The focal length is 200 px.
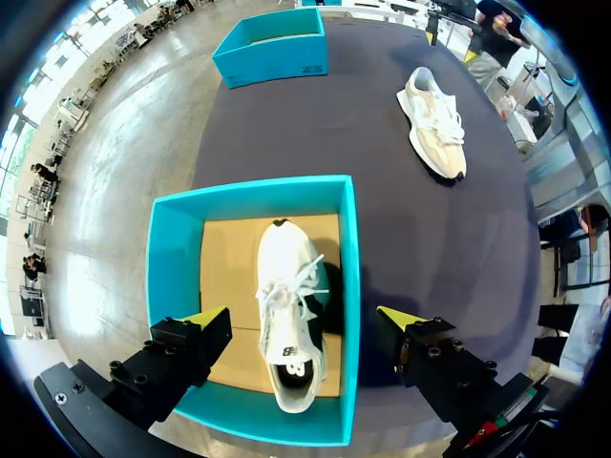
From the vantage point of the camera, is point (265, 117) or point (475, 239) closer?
point (475, 239)

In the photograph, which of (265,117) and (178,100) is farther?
(178,100)

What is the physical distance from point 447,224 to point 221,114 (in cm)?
61.2

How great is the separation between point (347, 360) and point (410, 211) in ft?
0.927

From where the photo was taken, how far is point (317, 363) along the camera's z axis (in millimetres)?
232

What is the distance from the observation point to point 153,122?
163.1 cm

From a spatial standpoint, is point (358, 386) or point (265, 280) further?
point (358, 386)

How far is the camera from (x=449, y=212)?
0.336 metres

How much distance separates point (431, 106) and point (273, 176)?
37.1cm

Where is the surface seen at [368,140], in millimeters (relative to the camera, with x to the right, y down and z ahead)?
(139, -199, 384)

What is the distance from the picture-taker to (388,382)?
28.9 centimetres

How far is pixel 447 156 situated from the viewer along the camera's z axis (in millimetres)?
301

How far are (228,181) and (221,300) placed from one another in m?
0.245

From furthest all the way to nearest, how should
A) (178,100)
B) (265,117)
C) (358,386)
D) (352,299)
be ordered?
(178,100) → (265,117) → (358,386) → (352,299)

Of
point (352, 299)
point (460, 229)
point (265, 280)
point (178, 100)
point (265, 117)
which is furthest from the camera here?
point (178, 100)

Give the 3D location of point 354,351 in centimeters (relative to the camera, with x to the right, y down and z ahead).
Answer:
(5.5, 12.8, 18.8)

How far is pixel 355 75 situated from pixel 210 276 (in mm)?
629

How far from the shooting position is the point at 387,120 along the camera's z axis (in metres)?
0.390

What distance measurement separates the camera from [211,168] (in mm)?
416

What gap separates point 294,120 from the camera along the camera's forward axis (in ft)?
1.359

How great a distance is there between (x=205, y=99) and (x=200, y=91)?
0.257 metres

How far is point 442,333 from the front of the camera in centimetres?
6.6

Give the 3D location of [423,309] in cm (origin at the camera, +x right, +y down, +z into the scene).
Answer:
(22.2, 14.1, 31.0)
